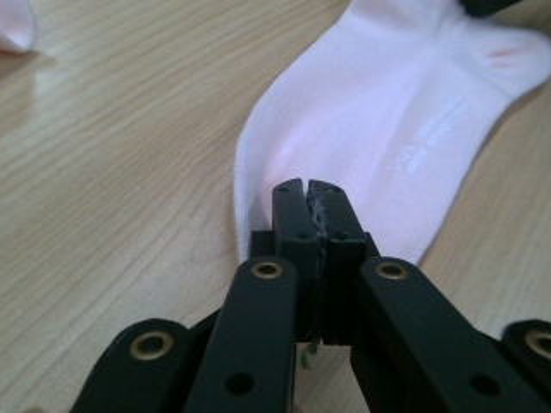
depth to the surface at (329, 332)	3 inches
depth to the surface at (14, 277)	4 inches
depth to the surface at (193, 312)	4 inches
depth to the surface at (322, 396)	4 inches
